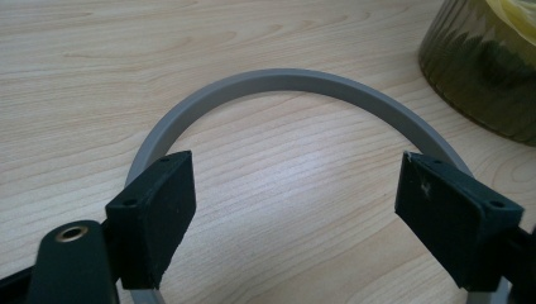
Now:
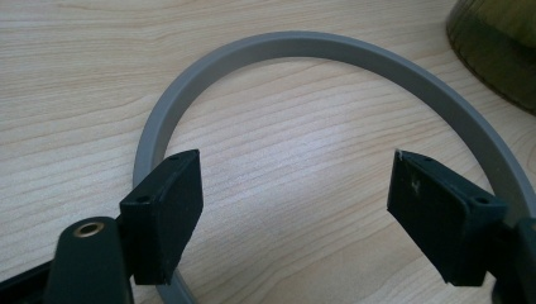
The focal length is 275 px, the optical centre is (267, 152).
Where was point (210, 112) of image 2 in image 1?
[194, 145]
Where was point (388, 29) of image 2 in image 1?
[363, 61]
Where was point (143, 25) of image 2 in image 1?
[137, 69]
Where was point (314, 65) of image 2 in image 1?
[291, 98]
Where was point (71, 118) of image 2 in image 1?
[71, 155]
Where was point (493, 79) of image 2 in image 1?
[461, 103]
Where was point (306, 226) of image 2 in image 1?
[277, 247]
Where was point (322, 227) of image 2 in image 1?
[292, 248]
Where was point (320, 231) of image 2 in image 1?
[290, 252]
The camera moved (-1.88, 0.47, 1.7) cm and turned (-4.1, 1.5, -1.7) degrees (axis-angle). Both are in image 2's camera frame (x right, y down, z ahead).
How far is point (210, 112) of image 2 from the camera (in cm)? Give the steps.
Match in image 1: (194, 145)
Lens distortion: small
Without the rotation = (194, 145) rotated by (4.1, -1.5, 1.7) degrees = (186, 123)
Shift in x = 186 − 210 = -24 px
Pixels from centre = 186 − 267 = -81 px
Depth = (focal length × move right − pixels from centre × move ahead) / shift = (275 × (-1.88) − (-81) × 1.7) / (-24) = (-517 − (-137.7)) / (-24) = -379.3 / (-24) = 15.8 cm
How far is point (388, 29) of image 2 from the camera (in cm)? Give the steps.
Match in image 1: (363, 61)
Lens distortion: small
Without the rotation = (363, 61) rotated by (4.1, -1.5, 1.7) degrees = (360, 42)
Shift in x = 360 − 388 = -28 px
Pixels from centre = 360 − 267 = 93 px
Depth = (focal length × move right − pixels from centre × move ahead) / shift = (275 × (-1.88) − 93 × 1.7) / (-28) = (-517 − 158.1) / (-28) = -675.1 / (-28) = 24.1 cm
